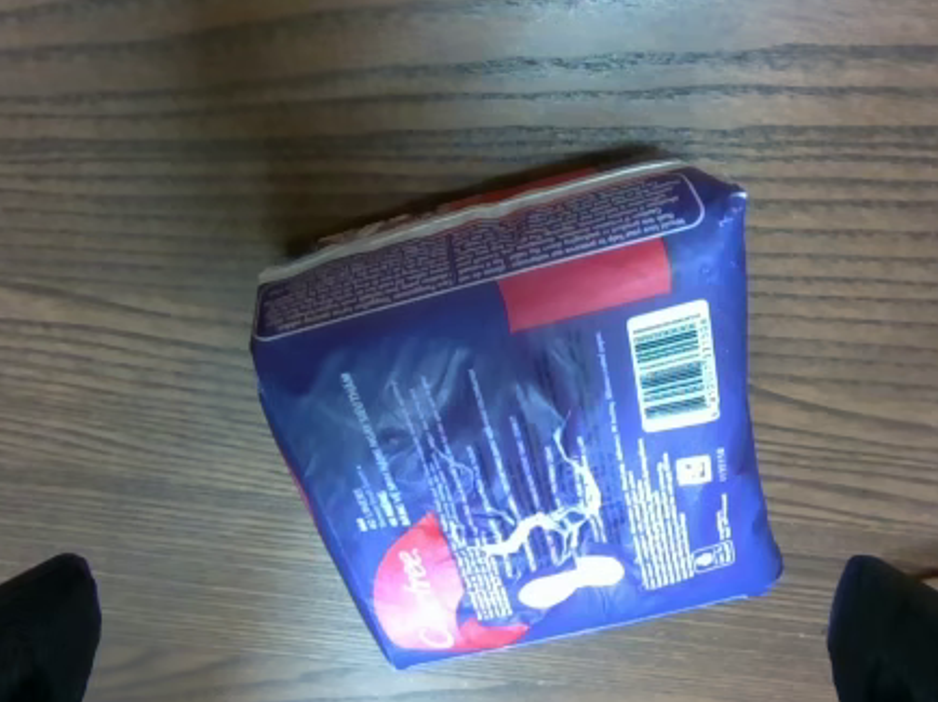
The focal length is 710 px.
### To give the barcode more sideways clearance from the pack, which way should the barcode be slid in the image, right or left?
Right.

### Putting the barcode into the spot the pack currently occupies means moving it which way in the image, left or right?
Left.

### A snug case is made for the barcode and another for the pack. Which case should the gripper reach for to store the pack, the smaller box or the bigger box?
The bigger box.

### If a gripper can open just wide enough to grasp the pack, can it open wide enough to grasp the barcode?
Yes.

